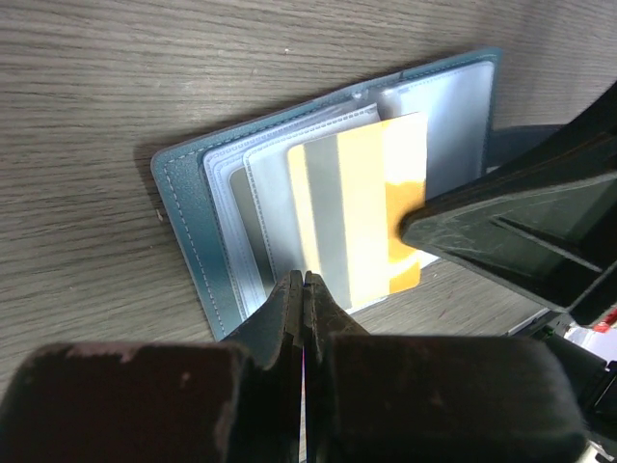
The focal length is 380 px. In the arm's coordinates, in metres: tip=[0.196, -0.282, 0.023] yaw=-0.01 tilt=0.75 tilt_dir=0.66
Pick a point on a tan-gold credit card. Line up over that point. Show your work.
Tan-gold credit card: at (359, 178)
Where the gripper would land: (283, 266)
Error right in the picture ≈ 0.025 m
Error up in the picture ≈ 0.038 m
Picture right, in the arm's axes = (cos(yaw), sin(yaw)) = (cos(-0.01), sin(-0.01)) = (1.000, -0.010)
Picture up, in the arm's axes = (-sin(yaw), cos(yaw)) = (0.010, 1.000)
Move = error right × picture right + error up × picture up = 0.025 × (1.000, -0.010) + 0.038 × (0.010, 1.000) = (0.025, 0.038) m
Target = tip + move = (0.196, -0.282) + (0.025, 0.038) = (0.221, -0.244) m
Distance to move = √(0.025² + 0.038²) = 0.045 m
Already lined up (within 0.02 m)? 0.045 ≥ 0.02, so no
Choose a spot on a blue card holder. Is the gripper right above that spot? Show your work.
Blue card holder: at (180, 178)
Where the gripper would land: (283, 266)
Error right in the picture ≈ -0.037 m
Error up in the picture ≈ 0.046 m
Picture right, in the arm's axes = (cos(yaw), sin(yaw)) = (cos(-0.01), sin(-0.01)) = (1.000, -0.010)
Picture up, in the arm's axes = (-sin(yaw), cos(yaw)) = (0.010, 1.000)
Move = error right × picture right + error up × picture up = -0.037 × (1.000, -0.010) + 0.046 × (0.010, 1.000) = (-0.037, 0.046) m
Target = tip + move = (0.196, -0.282) + (-0.037, 0.046) = (0.159, -0.236) m
Distance to move = √((-0.037)² + 0.046²) = 0.059 m
Lined up (within 0.02 m)? 0.059 ≥ 0.02, so no
